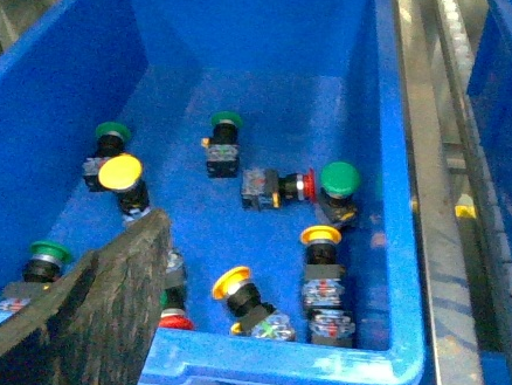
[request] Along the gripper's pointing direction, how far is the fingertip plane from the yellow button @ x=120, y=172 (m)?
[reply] Counting only the direction the gripper points, the yellow button @ x=120, y=172 is ahead of the jaw tips by 0.280 m.
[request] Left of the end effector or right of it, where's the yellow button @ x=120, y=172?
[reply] Aligning the TCP with the yellow button @ x=120, y=172 requires a shift to the left.
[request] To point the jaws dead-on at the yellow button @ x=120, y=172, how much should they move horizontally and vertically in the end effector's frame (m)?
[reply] The sideways and vertical offset from the gripper's axis to the yellow button @ x=120, y=172 is 0.190 m left and 0.190 m down.
